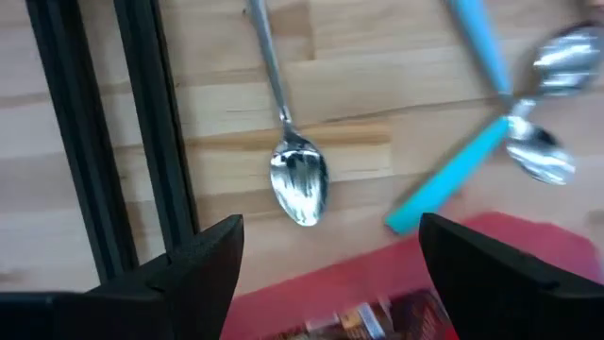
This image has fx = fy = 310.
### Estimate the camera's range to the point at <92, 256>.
23.9 cm

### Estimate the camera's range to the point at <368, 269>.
22.4 cm

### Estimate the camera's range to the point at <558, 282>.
6.0 cm

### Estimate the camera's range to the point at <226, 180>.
23.1 cm

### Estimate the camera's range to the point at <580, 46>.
20.1 cm

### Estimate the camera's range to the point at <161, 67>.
20.2 cm

